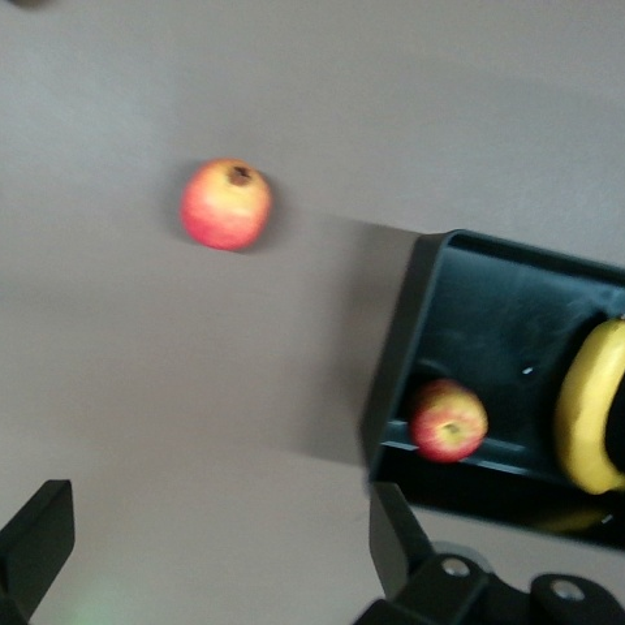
How far ahead of your fingertips is the box @ (404, 340), counting only the way the gripper faces? In inches, please. Just the number.
10.6
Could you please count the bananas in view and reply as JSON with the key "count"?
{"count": 1}
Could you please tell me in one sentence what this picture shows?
The picture shows a round red and yellow fruit on a plain grey surface, next to a black tray holding an apple and a banana, with dark gripper parts at the bottom edge.
How should I move — left/right, up/down — so the gripper aims at the box @ (404, 340)? In inches, please. Just the number. Count left and down as positive.
[-5.5, -0.8]
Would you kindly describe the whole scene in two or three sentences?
A plain grey surface holds a round red and yellow fruit with a dark crown-like end, lying on its own. To the right is a black tray, partly out of view, with a red and yellow apple and a yellow banana inside. Black gripper parts reach in from the bottom of the view.
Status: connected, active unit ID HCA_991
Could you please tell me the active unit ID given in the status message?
The active unit ID is HCA_991.
